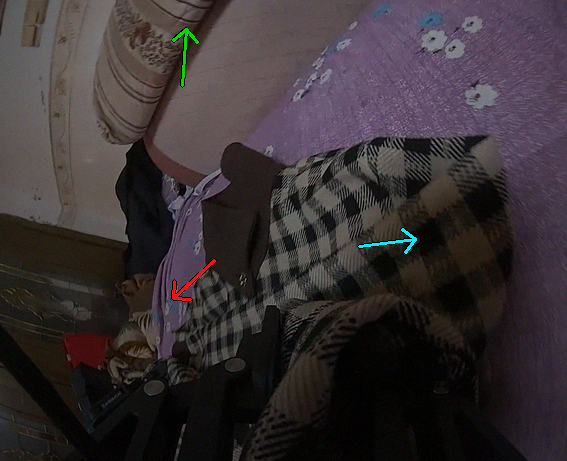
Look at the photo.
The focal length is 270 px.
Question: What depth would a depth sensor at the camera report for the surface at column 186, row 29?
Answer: About 30.0 centimeters.

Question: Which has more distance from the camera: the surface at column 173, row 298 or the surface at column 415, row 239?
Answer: The more distant is the surface at column 173, row 298.

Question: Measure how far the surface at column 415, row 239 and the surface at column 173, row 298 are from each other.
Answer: Around 56.4 centimeters.

